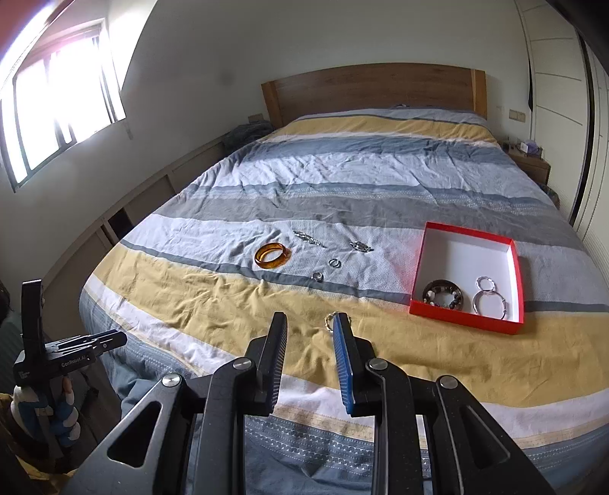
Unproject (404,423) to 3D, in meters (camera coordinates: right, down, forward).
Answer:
(0.027, 0.046, 0.051)

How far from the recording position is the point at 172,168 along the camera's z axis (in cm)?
152.0

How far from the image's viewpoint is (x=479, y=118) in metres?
1.072

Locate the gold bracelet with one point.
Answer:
[330, 316]

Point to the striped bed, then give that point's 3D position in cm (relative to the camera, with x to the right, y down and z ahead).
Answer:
(190, 297), at (-27.0, 8.5, 47.8)

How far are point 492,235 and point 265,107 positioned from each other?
215.2cm

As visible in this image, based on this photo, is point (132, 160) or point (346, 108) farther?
point (346, 108)

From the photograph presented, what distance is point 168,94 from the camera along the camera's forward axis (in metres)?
1.243

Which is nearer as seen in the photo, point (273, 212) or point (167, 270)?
point (167, 270)

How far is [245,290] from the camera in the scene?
460mm

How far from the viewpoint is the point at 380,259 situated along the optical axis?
0.454m

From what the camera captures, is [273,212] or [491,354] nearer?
[491,354]

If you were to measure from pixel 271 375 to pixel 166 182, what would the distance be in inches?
75.41

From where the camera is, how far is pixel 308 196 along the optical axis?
719 mm

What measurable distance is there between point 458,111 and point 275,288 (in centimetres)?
170.8

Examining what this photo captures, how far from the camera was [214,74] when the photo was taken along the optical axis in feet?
5.073

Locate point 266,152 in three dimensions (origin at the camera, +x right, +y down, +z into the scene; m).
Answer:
(-0.264, -0.645, 1.297)

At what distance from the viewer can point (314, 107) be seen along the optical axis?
1.670 meters

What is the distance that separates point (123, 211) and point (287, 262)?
4.819 feet
